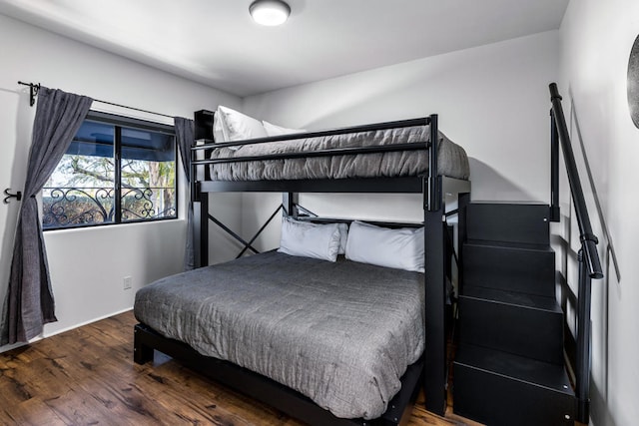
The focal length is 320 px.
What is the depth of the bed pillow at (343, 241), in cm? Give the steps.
Edges: (343, 222), (343, 255)
Actual size ~ 32.3 cm
Size in the image = 255 - 222 = 33 px
Distance = focal length * actual size / size in the image = 320 * 32.3 / 33 = 313.2 cm
